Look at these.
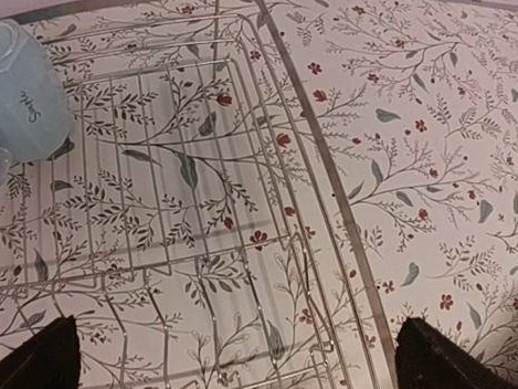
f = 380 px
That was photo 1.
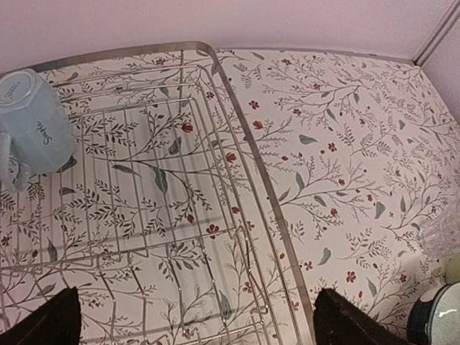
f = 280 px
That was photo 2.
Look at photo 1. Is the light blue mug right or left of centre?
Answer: left
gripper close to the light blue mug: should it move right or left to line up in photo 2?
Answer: left
